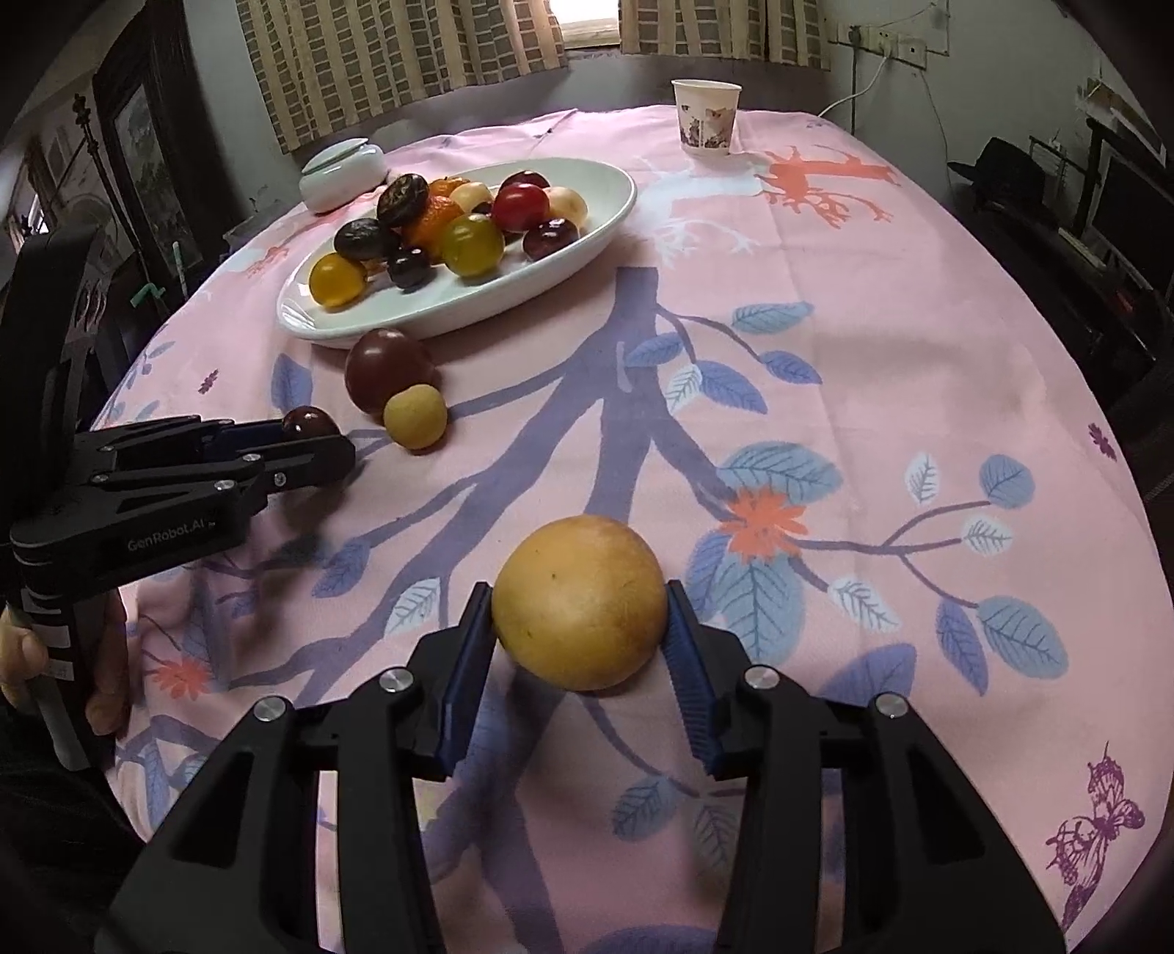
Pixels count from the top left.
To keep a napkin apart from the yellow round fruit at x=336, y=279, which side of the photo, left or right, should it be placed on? right
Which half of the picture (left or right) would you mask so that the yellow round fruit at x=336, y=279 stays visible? right
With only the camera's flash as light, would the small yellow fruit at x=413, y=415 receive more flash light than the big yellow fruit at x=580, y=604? no
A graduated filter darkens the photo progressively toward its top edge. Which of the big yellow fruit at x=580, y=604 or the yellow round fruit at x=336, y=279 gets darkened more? the yellow round fruit
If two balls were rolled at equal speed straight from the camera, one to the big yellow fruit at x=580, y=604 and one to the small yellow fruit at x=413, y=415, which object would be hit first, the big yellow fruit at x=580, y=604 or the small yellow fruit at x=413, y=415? the big yellow fruit
